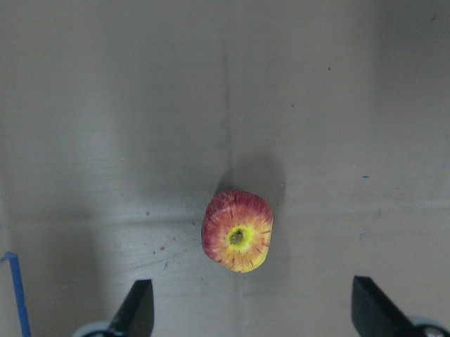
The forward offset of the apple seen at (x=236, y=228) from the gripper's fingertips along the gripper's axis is 117 millimetres.
